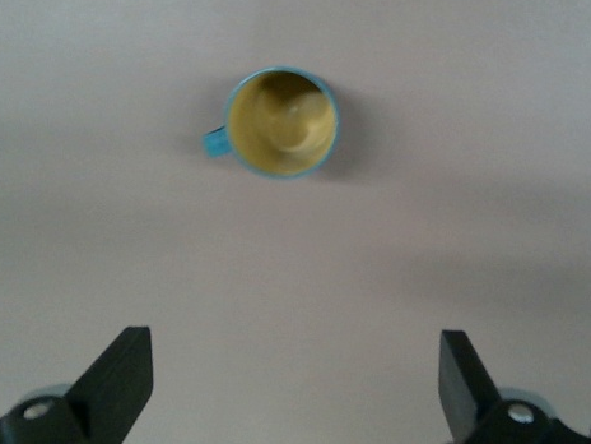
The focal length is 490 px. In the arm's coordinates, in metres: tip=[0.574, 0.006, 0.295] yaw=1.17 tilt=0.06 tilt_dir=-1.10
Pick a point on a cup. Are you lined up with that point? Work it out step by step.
Cup: pixel (282, 121)
Going straight down, the gripper lands at: (329, 174)
Offset right in the image ≈ -0.043 m
Offset up in the image ≈ 0.049 m
Image right, in the arm's axes = (cos(yaw), sin(yaw)) = (cos(1.17), sin(1.17)) = (0.390, 0.921)
Image up, in the arm's axes = (-sin(yaw), cos(yaw)) = (-0.921, 0.390)
Move = offset right · image right + offset up · image up = -0.043 · (0.390, 0.921) + 0.049 · (-0.921, 0.390) = (-0.062, -0.020) m
New position = tip + move = (0.574, 0.006) + (-0.062, -0.020) = (0.512, -0.014) m
Length of the move = √((-0.062)² + (-0.020)²) = 0.065 m
Lined up (within 0.02 m)? 0.065 ≥ 0.02, so no
